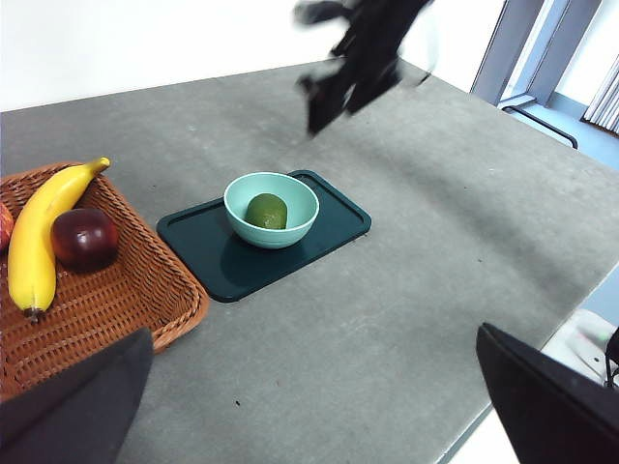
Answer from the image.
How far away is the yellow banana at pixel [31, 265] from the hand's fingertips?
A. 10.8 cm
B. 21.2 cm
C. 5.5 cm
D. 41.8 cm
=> D. 41.8 cm
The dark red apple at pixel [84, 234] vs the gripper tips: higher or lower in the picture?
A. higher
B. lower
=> A. higher
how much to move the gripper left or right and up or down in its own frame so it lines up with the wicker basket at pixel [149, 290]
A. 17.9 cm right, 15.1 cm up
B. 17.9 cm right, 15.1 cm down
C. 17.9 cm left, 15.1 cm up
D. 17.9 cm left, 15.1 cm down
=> D. 17.9 cm left, 15.1 cm down
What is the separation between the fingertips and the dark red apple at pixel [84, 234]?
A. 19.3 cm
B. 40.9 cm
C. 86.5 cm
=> B. 40.9 cm
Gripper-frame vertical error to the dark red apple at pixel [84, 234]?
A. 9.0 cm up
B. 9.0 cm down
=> B. 9.0 cm down
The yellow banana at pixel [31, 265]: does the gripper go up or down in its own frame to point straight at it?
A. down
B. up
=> A. down
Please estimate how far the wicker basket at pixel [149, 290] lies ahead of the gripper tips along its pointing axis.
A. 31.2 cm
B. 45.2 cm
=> A. 31.2 cm
